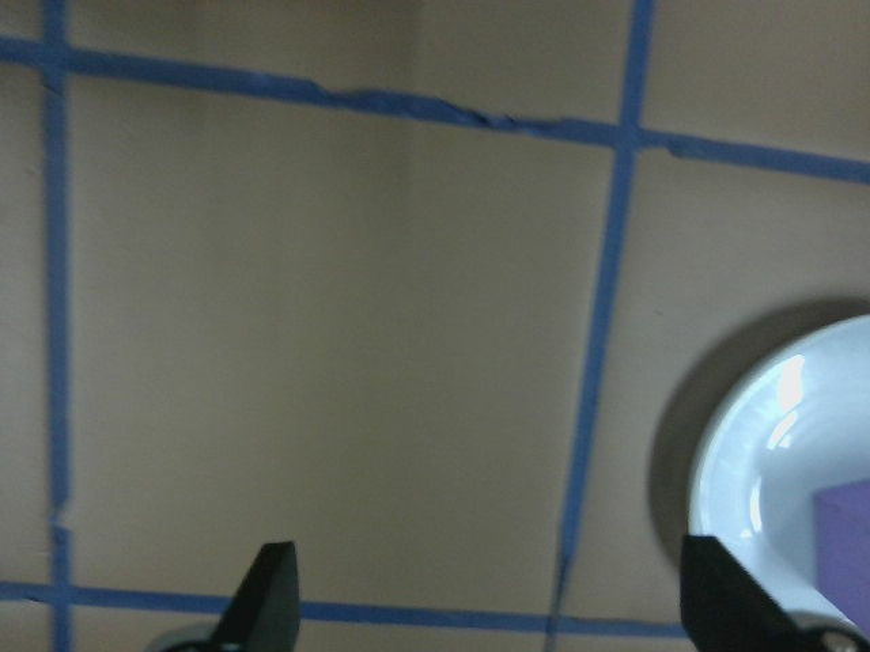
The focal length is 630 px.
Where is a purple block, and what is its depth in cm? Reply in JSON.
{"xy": [840, 505], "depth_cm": 33.4}
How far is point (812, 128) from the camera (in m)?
0.30
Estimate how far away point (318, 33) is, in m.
0.28
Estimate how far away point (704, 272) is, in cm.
31.1
